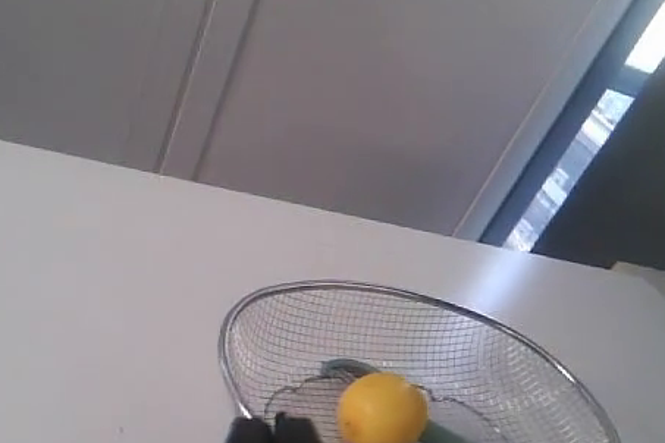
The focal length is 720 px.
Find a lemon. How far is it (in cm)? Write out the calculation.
Pixel: (383, 411)
Edges: (338, 415), (427, 415)
Apparent size = 427 - 338 = 89 px
True size: about 5.9 cm
Distance from the camera = focal length * true size / apparent size = 720 * 5.9 / 89 = 47.7 cm
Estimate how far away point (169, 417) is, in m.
0.468
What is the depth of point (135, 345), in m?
0.512
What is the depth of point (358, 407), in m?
0.464
